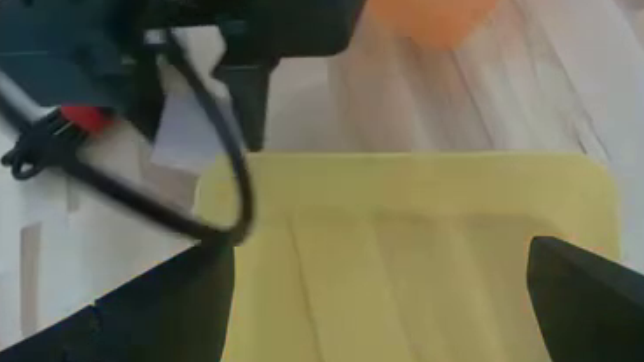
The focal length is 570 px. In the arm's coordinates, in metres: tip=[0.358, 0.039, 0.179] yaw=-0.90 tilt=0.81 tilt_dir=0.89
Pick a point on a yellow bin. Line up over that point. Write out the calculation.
Yellow bin: at (415, 298)
Spot straight below the gripper: (441, 353)
Offset right in the picture ~ -0.011 m
Offset up in the picture ~ 0.028 m
Picture right, in the arm's axes = (cos(yaw), sin(yaw)) = (cos(-0.90), sin(-0.90)) = (0.622, -0.783)
Picture up, in the arm's axes = (-sin(yaw), cos(yaw)) = (0.783, 0.622)
Move = offset right * picture right + offset up * picture up = -0.011 * (0.622, -0.783) + 0.028 * (0.783, 0.622) = (0.015, 0.026) m
Target = tip + move = (0.358, 0.039) + (0.015, 0.026) = (0.373, 0.065) m
Length of the move = sqrt(0.015**2 + 0.026**2) = 0.030 m
Lined up before the move (within 0.02 m)? 0.030 >= 0.02, so no
